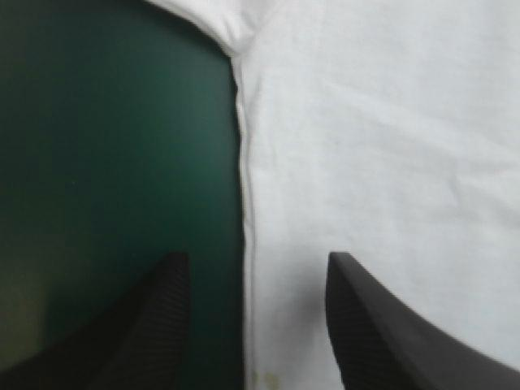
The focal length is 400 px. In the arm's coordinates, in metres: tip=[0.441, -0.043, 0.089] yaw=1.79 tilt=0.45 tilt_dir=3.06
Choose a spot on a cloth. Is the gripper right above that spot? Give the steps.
Cloth: at (382, 146)
Where the gripper would land: (259, 277)
Error right in the picture ~ 0.042 m
Error up in the picture ~ 0.040 m
Picture right, in the arm's axes = (cos(yaw), sin(yaw)) = (cos(1.79), sin(1.79)) = (-0.217, 0.976)
Picture up, in the arm's axes = (-sin(yaw), cos(yaw)) = (-0.976, -0.217)
Move = error right * picture right + error up * picture up = 0.042 * (-0.217, 0.976) + 0.040 * (-0.976, -0.217) = (-0.048, 0.032) m
Goal = tip + move = (0.441, -0.043) + (-0.048, 0.032) = (0.393, -0.011) m
Length of the move = sqrt((-0.048)**2 + 0.032**2) = 0.058 m
Lined up (within 0.02 m)? 0.058 >= 0.02, so no
